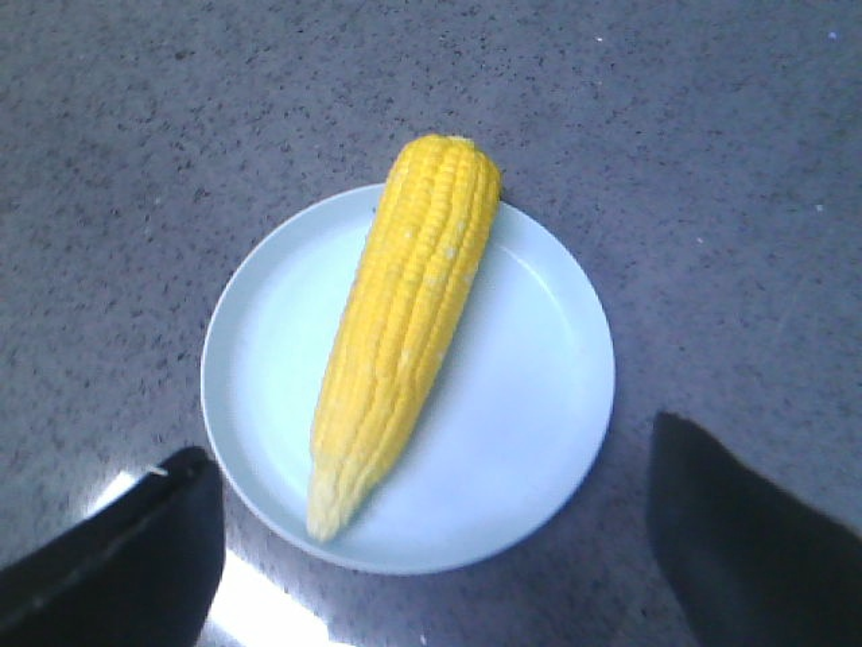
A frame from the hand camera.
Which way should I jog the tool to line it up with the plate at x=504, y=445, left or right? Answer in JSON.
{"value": "right"}
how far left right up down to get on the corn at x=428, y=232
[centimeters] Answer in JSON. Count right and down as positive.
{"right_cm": -0.3, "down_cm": -0.4}
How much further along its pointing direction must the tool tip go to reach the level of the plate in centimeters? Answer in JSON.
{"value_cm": 16.1}
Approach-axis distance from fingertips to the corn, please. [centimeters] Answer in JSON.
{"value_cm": 17.0}
